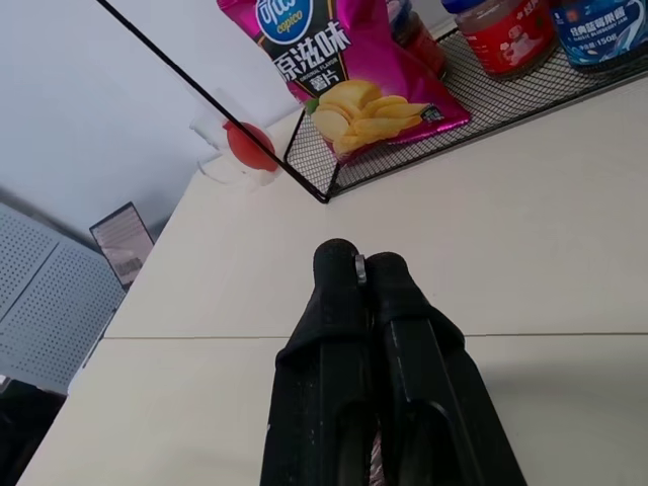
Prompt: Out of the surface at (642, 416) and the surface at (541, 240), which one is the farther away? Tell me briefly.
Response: That would be the surface at (541, 240).

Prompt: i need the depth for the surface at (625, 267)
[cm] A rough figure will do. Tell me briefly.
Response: The surface at (625, 267) sits about 19 cm away.

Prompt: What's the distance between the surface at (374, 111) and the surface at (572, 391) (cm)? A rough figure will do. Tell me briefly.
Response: approx 24 cm

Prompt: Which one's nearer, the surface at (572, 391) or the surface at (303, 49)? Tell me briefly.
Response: The nearer one is the surface at (572, 391).

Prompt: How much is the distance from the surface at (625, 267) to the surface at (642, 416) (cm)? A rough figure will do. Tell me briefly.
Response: Somewhere around 7 cm.

